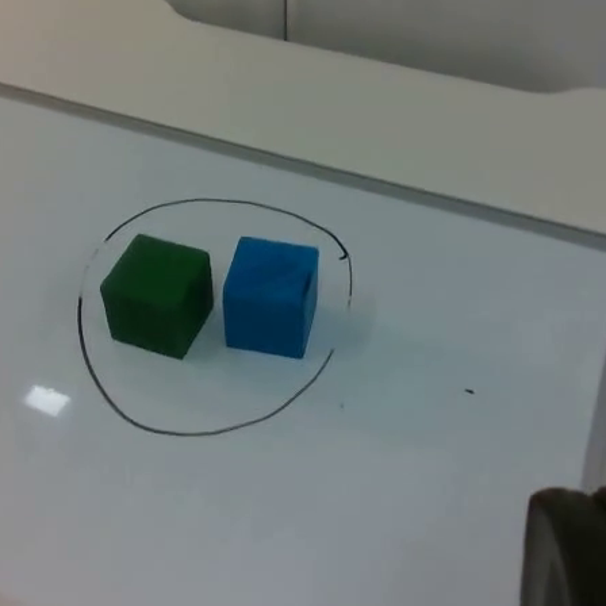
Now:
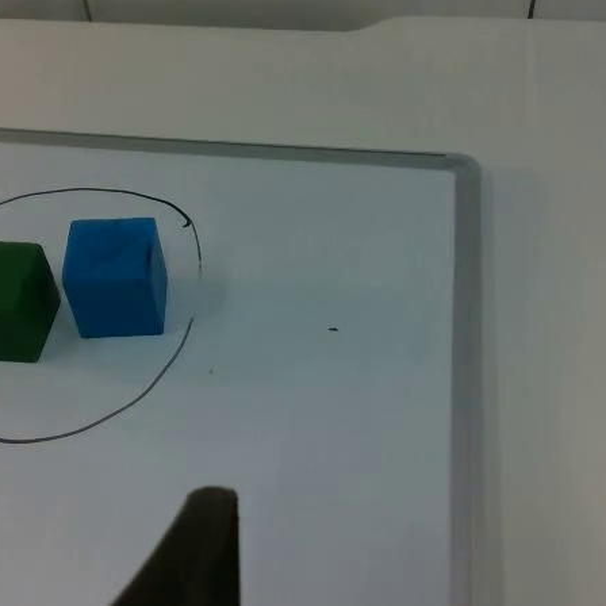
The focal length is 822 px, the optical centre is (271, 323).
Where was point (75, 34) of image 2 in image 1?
[270, 52]
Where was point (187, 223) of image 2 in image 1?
[344, 256]
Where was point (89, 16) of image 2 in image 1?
[286, 34]
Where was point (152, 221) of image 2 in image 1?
[316, 251]
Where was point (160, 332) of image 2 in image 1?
[300, 356]
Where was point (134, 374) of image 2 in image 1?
[269, 391]
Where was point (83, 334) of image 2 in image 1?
[228, 343]
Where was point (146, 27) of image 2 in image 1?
[339, 56]
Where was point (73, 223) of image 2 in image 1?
[242, 239]
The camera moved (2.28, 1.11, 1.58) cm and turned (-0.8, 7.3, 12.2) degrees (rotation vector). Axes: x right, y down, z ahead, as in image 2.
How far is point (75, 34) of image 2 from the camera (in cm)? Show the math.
In image 1: (270, 52)
Lens distortion: small
Corrected for the turn = (270, 52) rotated by (0.8, -7.3, -12.2) degrees = (105, 53)
Disparity in x = 105 - 75 = 30 px
Pixels from centre = 105 - 271 = -166 px
Depth = (focal length × move right - pixels from centre × move ahead) / disparity = (822 × 2.28 - (-166) × 1.58) / 30 = (1874.16 - (-262.28)) / 30 = 2136.44 / 30 = 71.2 cm
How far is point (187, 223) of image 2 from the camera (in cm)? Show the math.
In image 1: (344, 256)
Lens distortion: small
Corrected for the turn = (344, 256) rotated by (0.8, -7.3, -12.2) degrees = (223, 242)
Disparity in x = 223 - 187 = 36 px
Pixels from centre = 223 - 271 = -48 px
Depth = (focal length × move right - pixels from centre × move ahead) / disparity = (822 × 2.28 - (-48) × 1.58) / 36 = (1874.16 - (-75.84)) / 36 = 1950 / 36 = 54.2 cm
